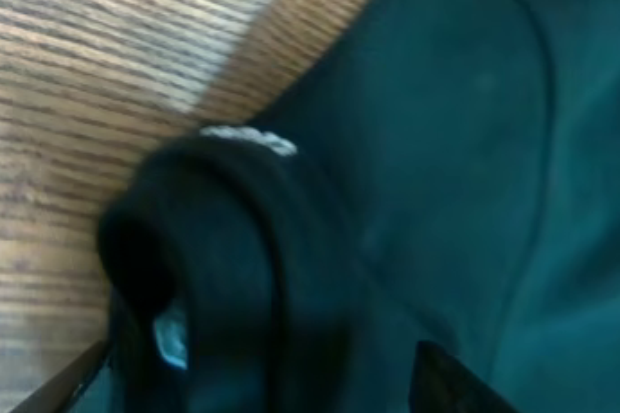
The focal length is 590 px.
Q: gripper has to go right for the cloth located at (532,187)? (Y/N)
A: Y
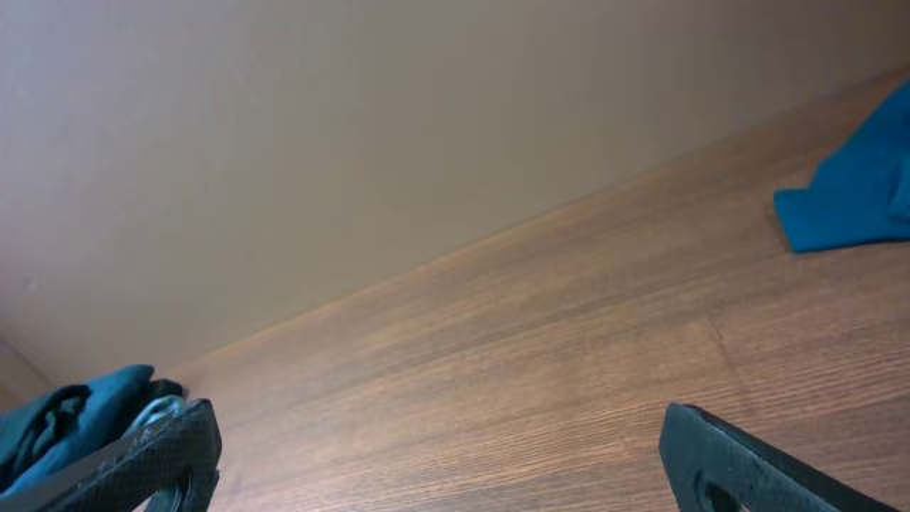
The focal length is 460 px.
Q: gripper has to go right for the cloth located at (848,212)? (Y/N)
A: Y
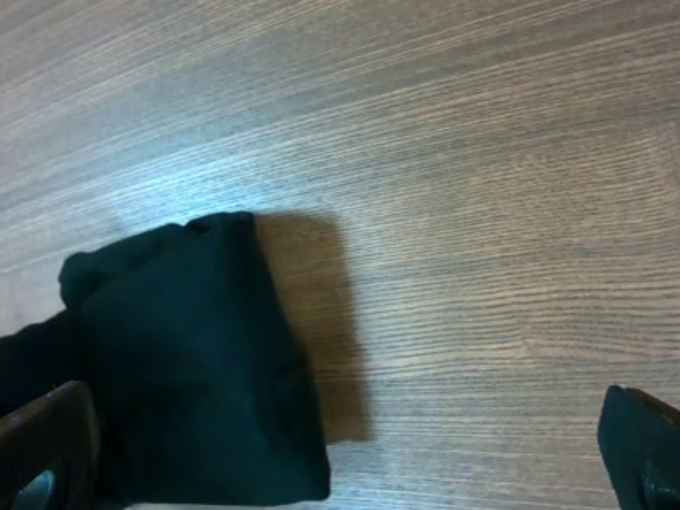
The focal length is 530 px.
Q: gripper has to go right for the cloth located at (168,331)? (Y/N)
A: N
